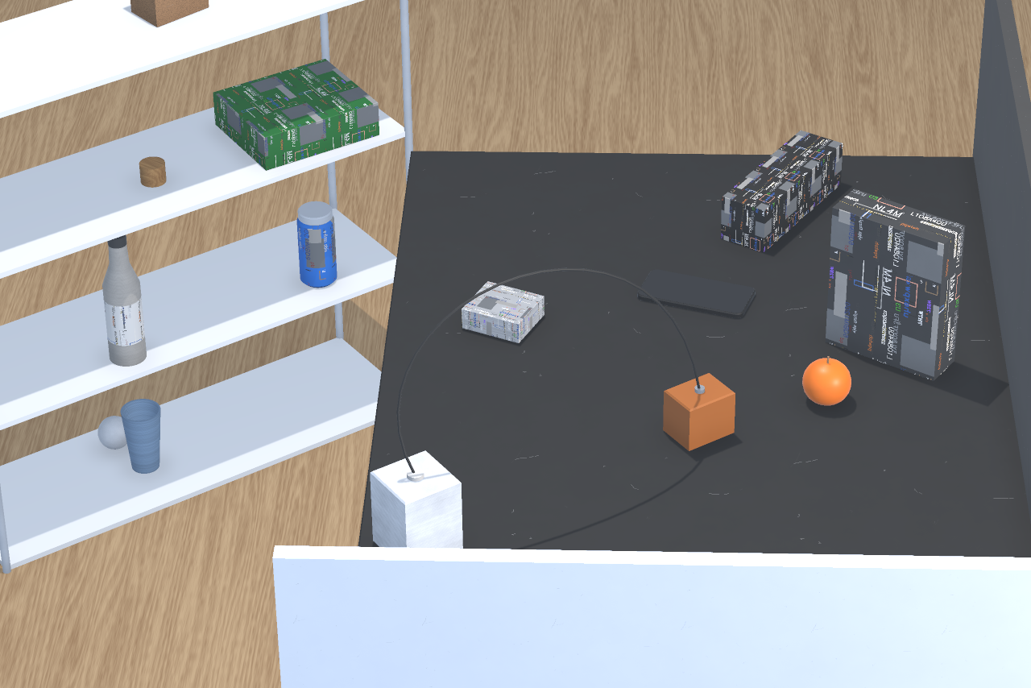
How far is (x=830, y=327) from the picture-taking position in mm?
4138

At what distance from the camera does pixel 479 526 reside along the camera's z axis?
383.3 cm

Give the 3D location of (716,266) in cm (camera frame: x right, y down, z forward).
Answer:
(27.3, -10.6, 431.3)

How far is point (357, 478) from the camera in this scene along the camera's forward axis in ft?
17.392

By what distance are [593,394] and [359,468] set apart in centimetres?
132.2

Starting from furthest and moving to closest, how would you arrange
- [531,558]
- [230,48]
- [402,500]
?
[230,48] → [402,500] → [531,558]

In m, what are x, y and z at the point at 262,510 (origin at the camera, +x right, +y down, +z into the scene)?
(-0.418, 0.274, 5.231)

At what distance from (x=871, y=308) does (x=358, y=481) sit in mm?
1438

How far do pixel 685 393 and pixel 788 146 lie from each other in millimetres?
622

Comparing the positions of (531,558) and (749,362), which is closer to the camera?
(531,558)

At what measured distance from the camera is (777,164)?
4401 mm

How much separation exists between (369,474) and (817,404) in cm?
58.1

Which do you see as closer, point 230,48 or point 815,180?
point 815,180

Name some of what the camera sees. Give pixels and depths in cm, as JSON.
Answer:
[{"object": "box", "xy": [503, 312], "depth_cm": 416.6}]

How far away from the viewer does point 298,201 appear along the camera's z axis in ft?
19.840

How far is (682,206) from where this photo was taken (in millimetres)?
4443

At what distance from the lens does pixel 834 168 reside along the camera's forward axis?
445.0 cm

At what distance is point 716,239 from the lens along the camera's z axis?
4.370m
